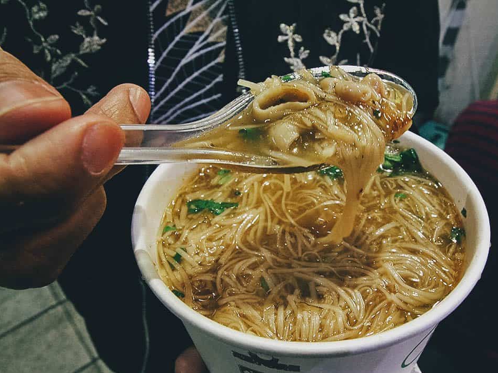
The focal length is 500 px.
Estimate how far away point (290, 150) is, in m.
0.176
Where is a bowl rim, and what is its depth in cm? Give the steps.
Pixel: (323, 345)
Opposite edges: (153, 293), (485, 265)
Apparent size = √((485 − 153)² + (293 − 265)²) = 333 px
Real size ≈ 10.5 cm
Distance from the camera = focal length × real size / apparent size = 500 × 10.5 / 333 = 15.8 cm
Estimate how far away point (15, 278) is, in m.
0.154
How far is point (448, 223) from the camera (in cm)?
20.8
